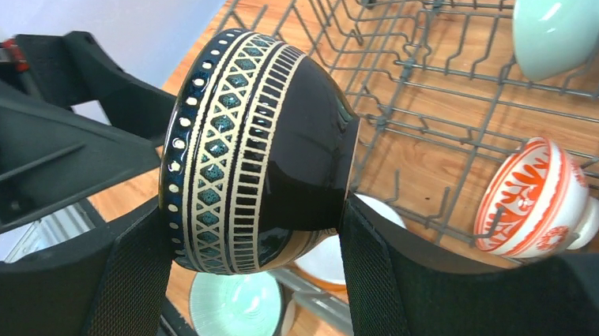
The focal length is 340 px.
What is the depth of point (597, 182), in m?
0.337
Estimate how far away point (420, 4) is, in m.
0.522
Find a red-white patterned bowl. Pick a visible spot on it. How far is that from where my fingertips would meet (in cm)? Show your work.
Where the fingertips would meet: pixel (258, 195), depth ≈ 14.9 cm
Red-white patterned bowl: pixel (521, 193), depth ≈ 34.0 cm
Ahead = object depth - fingertip depth = 34.0 - 14.9 = 19.1 cm
Right of the fingertips ≈ 25.7 cm
Down from the fingertips ≈ 2.4 cm
Straight-line distance = sqrt(ahead^2 + right^2 + down^2) = sqrt(19.1^2 + 25.7^2 + 2.4^2) = 32.1 cm
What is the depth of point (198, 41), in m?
0.737
